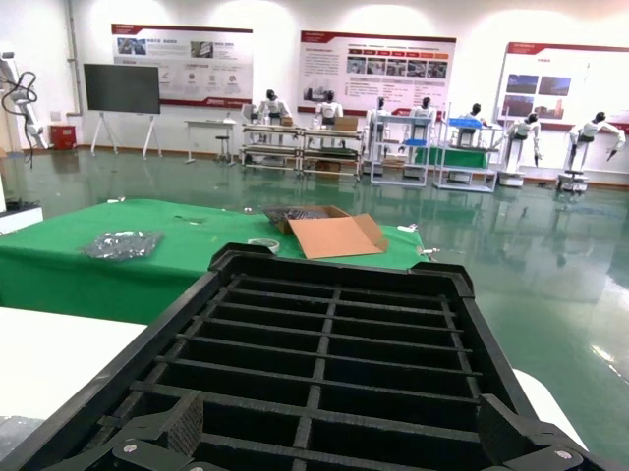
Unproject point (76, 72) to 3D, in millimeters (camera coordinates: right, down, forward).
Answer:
(-4241, -2933, 6717)

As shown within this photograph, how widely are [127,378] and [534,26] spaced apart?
24.189ft

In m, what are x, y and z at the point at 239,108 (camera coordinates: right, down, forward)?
(-1.389, -2.335, 6.910)

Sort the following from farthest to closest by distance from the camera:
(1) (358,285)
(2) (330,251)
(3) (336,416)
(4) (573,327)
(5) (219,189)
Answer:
(5) (219,189)
(4) (573,327)
(2) (330,251)
(1) (358,285)
(3) (336,416)

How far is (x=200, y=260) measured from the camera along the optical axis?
3.235 ft

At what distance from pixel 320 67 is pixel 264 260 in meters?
6.77

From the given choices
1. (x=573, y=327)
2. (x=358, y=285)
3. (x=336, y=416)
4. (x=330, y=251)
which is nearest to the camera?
(x=336, y=416)

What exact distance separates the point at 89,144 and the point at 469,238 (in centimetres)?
671.7

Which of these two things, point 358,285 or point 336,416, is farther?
point 358,285

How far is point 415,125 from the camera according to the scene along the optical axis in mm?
5906

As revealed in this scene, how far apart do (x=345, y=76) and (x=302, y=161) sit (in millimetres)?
1753

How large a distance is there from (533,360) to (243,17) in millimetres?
6812

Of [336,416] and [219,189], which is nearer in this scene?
[336,416]

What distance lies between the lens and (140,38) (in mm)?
6655

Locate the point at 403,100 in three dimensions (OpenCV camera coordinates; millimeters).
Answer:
(1478, -2345, 6539)

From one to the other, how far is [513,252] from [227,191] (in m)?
3.33

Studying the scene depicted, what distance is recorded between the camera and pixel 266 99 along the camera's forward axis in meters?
6.54

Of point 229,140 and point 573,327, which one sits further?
point 229,140

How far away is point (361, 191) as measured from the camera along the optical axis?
551.8 centimetres

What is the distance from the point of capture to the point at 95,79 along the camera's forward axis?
21.356 ft

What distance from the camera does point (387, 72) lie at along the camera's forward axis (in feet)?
21.24

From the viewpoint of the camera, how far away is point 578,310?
8.467 feet

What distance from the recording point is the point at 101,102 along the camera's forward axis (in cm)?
660.2
